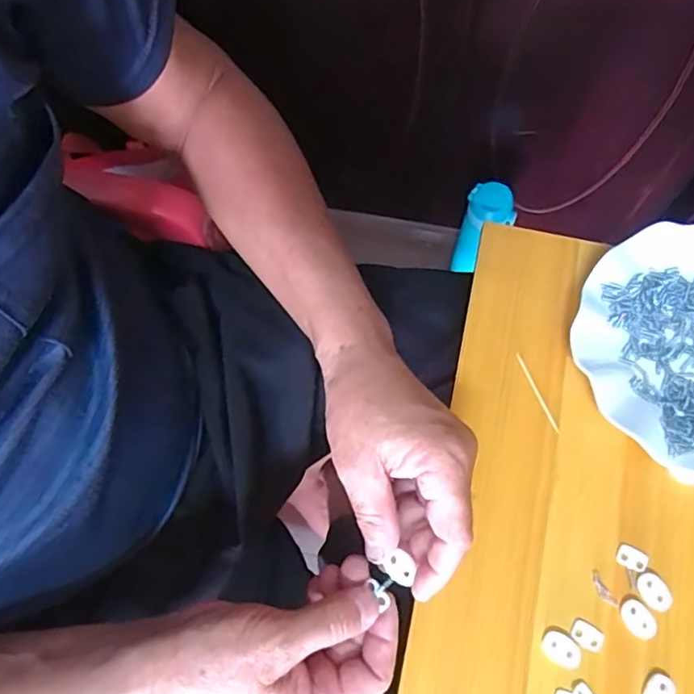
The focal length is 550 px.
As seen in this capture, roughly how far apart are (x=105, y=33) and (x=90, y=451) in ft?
0.703

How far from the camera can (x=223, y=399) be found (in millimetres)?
434

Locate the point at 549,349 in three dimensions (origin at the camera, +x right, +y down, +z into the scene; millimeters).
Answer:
(143, 2, 387)

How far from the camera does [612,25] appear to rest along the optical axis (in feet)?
1.892

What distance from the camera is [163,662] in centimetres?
27.5

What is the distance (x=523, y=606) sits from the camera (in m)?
0.338

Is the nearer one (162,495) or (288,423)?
(162,495)

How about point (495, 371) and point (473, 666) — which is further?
point (495, 371)

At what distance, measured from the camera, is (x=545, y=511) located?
1.178 ft

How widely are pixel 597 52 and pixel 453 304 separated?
0.372 metres

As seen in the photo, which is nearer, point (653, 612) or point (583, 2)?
point (653, 612)

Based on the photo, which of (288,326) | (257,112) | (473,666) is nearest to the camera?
(473,666)

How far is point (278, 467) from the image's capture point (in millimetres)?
462

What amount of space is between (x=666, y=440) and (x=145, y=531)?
365 mm

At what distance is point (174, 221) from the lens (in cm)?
47.2

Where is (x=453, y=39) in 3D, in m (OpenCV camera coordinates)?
(0.133, -0.380, 0.709)

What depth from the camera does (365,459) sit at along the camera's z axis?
29.3cm

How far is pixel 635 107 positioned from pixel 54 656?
774 millimetres

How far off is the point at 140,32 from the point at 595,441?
1.200ft

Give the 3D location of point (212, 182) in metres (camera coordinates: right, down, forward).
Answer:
(-0.090, -0.109, 0.382)

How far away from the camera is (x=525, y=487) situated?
1.193 ft

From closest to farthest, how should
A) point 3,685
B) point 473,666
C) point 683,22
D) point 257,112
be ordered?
point 3,685, point 473,666, point 257,112, point 683,22

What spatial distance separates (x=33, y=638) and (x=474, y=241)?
2.278 feet
